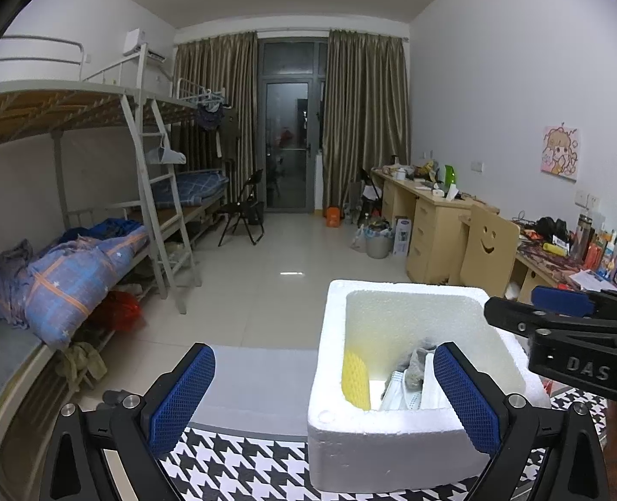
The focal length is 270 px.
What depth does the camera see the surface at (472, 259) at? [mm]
Approximately 1118 mm.
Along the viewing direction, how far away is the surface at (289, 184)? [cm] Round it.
Approximately 376 cm.
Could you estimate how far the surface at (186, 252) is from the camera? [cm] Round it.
Approximately 185 cm.
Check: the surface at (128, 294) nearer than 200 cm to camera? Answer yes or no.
Yes.
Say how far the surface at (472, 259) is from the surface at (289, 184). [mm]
Approximately 3021 mm.
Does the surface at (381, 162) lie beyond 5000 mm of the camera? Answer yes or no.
No.
